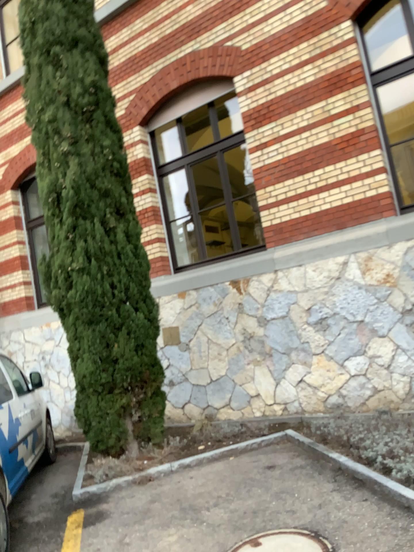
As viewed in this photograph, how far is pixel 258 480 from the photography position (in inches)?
156

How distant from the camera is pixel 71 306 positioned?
494 centimetres

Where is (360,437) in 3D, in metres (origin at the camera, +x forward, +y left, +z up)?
(3.76, -1.28, -1.39)

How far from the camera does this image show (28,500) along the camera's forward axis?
175 inches

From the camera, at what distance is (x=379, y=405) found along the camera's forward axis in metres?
4.45

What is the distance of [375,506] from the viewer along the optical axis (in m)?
3.05

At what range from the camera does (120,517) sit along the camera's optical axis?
3.80m

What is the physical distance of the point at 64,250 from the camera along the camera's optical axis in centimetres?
498

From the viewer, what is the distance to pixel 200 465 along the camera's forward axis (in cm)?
465

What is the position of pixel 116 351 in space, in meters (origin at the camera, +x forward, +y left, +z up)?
(4.91, 0.97, -0.88)

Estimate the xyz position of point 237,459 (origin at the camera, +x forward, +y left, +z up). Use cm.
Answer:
(464, -32, -194)

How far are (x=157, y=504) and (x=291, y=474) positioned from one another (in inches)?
46.5

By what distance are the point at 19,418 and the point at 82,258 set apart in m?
1.75

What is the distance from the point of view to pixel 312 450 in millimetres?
4363
